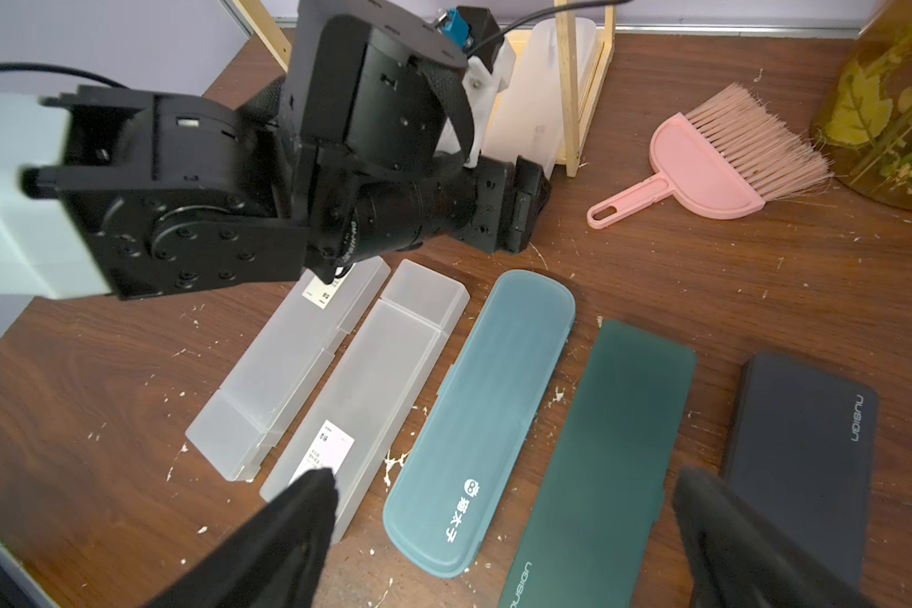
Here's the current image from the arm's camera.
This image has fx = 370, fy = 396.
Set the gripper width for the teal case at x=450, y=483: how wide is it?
Roughly 7.6 cm.
